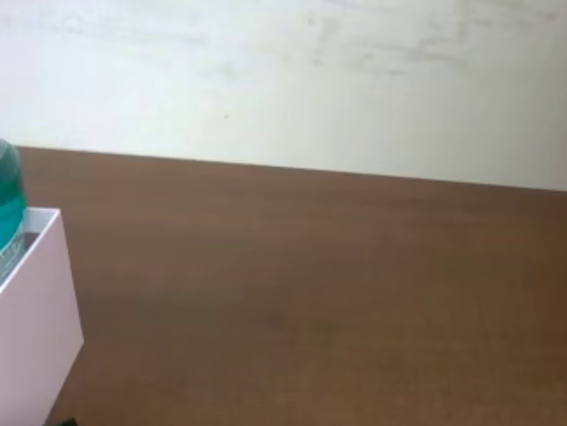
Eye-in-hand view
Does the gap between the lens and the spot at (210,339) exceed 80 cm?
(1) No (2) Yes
(1) No
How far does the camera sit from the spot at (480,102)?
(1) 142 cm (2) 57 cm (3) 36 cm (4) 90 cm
(2) 57 cm
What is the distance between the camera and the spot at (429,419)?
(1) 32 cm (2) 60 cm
(1) 32 cm
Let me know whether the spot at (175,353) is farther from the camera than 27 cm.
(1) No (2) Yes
(2) Yes
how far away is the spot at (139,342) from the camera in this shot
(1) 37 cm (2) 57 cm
(1) 37 cm
